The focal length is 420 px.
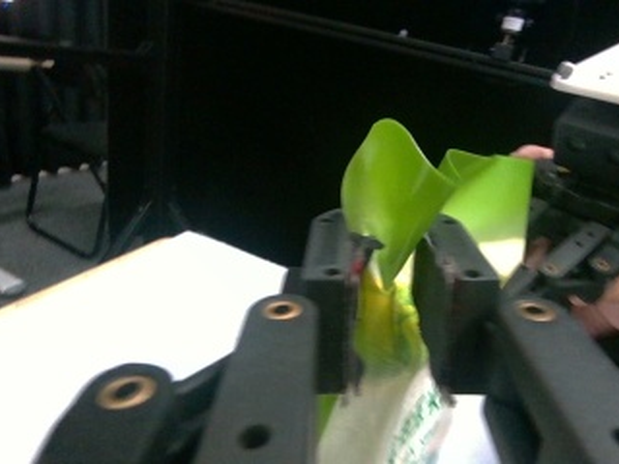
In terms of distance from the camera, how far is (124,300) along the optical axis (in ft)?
1.616

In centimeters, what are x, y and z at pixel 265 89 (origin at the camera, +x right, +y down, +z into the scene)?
(-11.9, -39.7, 118.6)

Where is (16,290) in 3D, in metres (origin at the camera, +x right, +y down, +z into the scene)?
(-0.956, 0.194, 1.454)

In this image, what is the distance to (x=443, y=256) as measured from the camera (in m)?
0.080

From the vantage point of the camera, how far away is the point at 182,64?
1297mm

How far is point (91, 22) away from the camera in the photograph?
2274 millimetres

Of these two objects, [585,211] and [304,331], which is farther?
[585,211]

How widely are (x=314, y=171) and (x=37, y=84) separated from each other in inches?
69.41

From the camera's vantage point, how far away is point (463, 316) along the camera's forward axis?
7.3cm

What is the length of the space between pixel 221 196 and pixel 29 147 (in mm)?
1478

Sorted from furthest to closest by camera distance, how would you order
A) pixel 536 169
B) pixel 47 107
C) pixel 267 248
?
pixel 47 107
pixel 267 248
pixel 536 169

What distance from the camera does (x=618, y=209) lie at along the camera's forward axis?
19.3 cm

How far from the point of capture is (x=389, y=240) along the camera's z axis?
0.303 ft

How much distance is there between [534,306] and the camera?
0.067m

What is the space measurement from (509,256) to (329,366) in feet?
0.357

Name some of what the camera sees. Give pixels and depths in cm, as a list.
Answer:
- bag [395, 194]: 9.1 cm

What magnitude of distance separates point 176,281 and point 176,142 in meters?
0.950

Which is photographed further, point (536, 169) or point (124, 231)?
point (124, 231)
